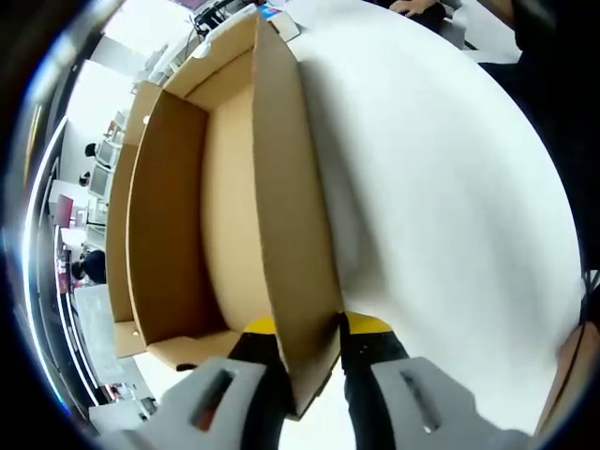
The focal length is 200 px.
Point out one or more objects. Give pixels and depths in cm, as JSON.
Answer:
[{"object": "shoe box", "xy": [202, 187], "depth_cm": 19.8}]

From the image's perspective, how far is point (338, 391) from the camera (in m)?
0.127

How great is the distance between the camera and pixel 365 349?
0.070m

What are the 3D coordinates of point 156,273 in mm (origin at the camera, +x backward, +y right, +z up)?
(-145, -155, -45)

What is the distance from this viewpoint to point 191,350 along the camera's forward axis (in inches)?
4.50

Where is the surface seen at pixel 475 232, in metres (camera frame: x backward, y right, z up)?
(-0.102, 0.111, -0.003)

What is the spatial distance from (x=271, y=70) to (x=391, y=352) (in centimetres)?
16.2

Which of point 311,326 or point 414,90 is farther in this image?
point 414,90

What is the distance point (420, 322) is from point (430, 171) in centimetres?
10.5

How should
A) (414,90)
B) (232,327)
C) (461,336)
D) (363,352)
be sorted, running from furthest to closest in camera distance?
1. (232,327)
2. (414,90)
3. (461,336)
4. (363,352)

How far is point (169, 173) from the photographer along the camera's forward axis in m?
0.169

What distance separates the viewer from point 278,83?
0.101 metres

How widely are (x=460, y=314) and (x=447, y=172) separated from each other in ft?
0.329

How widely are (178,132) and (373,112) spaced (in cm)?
21.0

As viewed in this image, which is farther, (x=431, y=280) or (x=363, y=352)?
(x=431, y=280)

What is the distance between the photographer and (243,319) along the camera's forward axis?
0.544 feet

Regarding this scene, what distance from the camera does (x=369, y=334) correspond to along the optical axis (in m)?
0.080

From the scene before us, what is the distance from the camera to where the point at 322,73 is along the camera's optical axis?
159 mm
